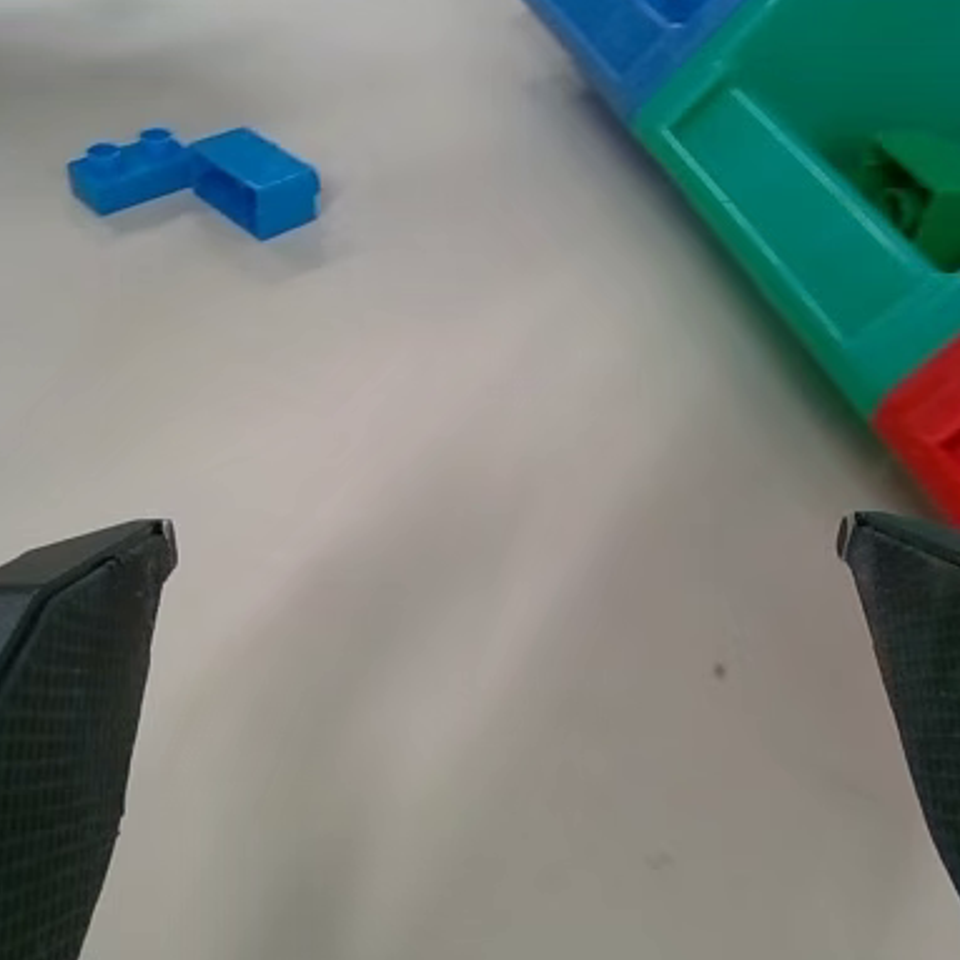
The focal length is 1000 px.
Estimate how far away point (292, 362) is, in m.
0.228
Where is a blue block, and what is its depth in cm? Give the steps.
Location: (256, 181)
Edges: (191, 146), (314, 219)
Apparent span = sqrt((314 - 191)^2 + (219 - 146)^2) = 143 px
True span ≈ 3.9 cm
Distance from the camera = focal length * true span / apparent span = 1000 * 3.9 / 143 = 27.3 cm
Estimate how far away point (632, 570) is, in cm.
19.0
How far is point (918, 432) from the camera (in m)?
0.183
